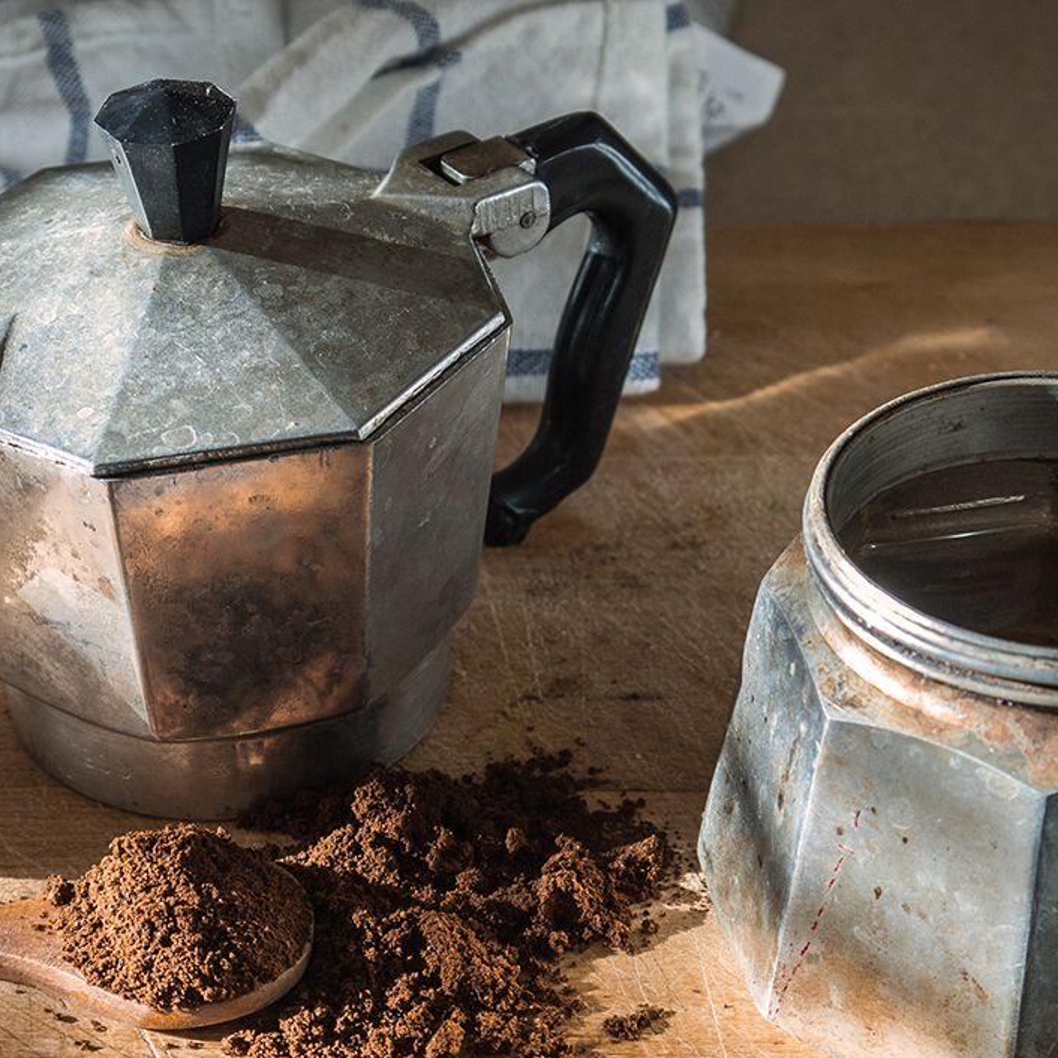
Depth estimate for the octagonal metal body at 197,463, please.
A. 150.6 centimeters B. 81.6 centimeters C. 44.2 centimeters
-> C
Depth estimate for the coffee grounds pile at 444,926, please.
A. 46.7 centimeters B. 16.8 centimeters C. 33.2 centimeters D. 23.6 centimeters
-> A
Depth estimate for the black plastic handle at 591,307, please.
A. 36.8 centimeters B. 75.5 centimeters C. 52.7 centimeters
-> C
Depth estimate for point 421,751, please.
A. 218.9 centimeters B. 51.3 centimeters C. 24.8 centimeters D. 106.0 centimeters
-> B
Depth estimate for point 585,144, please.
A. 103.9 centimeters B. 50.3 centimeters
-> B
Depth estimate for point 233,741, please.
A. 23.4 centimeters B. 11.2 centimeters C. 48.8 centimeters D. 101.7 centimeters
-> C
